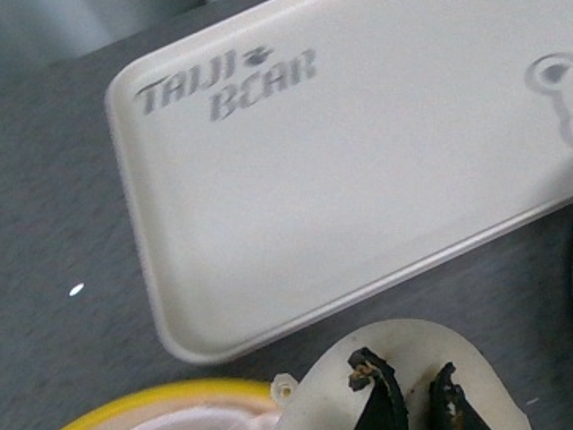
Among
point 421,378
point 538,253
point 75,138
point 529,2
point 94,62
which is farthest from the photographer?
point 94,62

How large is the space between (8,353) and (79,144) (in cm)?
16.6

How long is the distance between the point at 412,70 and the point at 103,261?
0.764ft

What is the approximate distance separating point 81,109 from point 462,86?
11.26 inches

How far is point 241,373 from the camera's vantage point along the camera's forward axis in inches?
12.65

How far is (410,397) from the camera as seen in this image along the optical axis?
0.294 feet

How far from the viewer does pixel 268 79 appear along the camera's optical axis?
1.502 ft

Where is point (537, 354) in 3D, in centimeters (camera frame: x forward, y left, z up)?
(28.2, -11.8, -6.5)

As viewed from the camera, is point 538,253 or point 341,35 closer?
point 538,253

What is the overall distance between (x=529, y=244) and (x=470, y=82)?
13.0 cm

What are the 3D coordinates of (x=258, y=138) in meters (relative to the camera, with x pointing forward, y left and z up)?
(0.424, 0.017, 0.050)

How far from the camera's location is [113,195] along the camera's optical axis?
0.432 meters

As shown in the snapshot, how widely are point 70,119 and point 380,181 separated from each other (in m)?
0.258

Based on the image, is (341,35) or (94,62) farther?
(94,62)

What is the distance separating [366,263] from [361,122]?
0.108 m

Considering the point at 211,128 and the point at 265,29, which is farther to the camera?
the point at 265,29

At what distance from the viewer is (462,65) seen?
41.3 centimetres

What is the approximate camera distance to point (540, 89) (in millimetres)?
381

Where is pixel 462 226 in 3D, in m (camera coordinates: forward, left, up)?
(0.335, -0.095, -0.006)

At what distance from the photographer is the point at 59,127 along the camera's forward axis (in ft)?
1.638

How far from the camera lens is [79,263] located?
40.1 centimetres

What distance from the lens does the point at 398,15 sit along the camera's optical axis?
0.463 m

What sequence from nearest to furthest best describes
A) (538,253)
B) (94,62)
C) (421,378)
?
(421,378) → (538,253) → (94,62)
